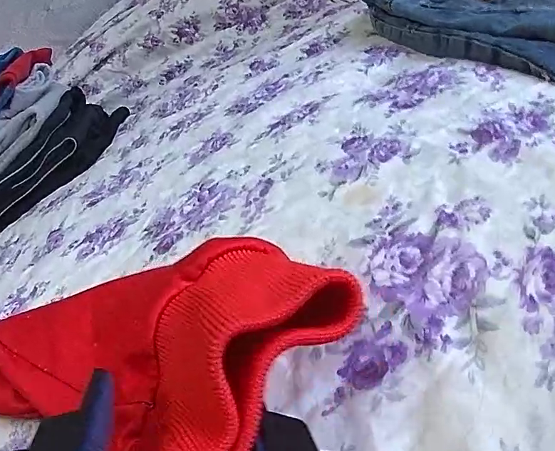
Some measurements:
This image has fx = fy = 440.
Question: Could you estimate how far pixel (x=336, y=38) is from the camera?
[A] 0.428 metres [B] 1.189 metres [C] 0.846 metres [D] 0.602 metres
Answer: A

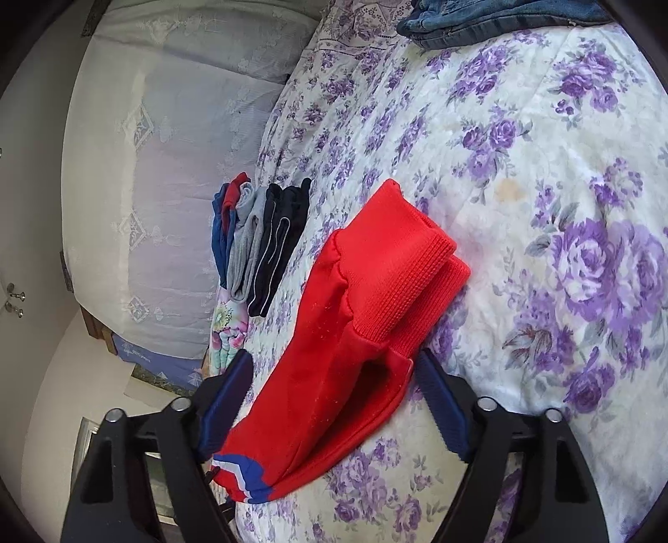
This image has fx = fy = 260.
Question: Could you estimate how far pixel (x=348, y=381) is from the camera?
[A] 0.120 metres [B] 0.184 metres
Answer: A

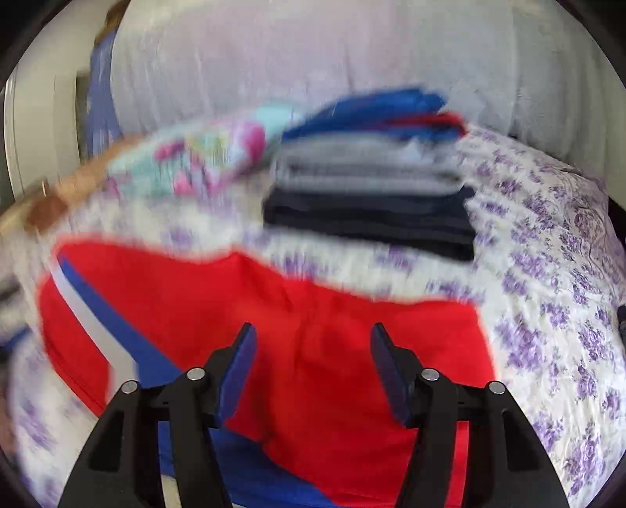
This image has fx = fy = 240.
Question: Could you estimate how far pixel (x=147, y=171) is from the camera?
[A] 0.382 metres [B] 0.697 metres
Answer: A

